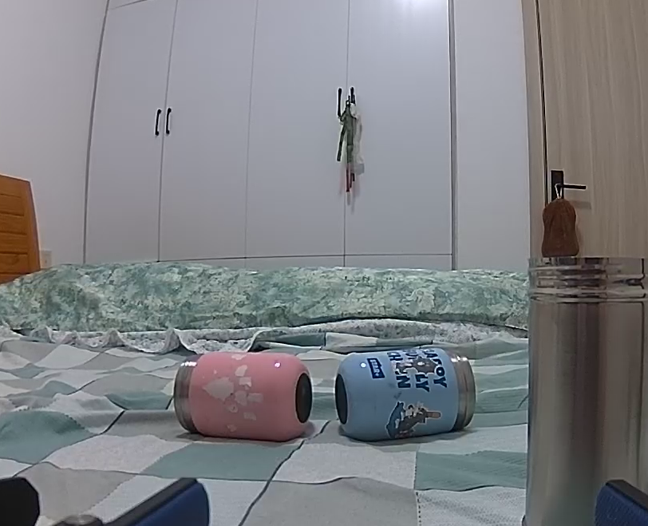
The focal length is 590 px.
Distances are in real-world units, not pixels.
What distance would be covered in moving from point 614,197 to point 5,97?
2426 millimetres

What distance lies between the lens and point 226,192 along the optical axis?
2.460 metres

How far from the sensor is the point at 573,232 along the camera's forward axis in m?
2.112

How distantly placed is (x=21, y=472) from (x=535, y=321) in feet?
1.235

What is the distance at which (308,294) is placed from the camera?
1211 mm

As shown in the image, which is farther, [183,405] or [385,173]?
[385,173]

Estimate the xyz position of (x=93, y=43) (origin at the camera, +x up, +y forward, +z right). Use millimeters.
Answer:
(1084, 2625, -1138)

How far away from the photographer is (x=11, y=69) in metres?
2.102

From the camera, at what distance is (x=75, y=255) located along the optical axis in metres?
2.555

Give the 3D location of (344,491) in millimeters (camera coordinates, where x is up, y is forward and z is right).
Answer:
(-142, 354, 11)

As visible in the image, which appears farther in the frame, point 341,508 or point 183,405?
point 183,405

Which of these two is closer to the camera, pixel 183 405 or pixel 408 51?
pixel 183 405

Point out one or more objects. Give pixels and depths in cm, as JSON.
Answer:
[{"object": "blue cup", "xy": [405, 393], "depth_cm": 49.9}, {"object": "flask", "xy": [586, 413], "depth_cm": 23.0}, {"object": "pink cup", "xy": [243, 395], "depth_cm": 50.6}]

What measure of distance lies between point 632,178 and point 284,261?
4.638ft

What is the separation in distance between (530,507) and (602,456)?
47 millimetres

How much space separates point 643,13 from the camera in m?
2.084

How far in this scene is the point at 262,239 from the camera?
2414 mm

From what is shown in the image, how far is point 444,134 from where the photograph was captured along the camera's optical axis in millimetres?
2264
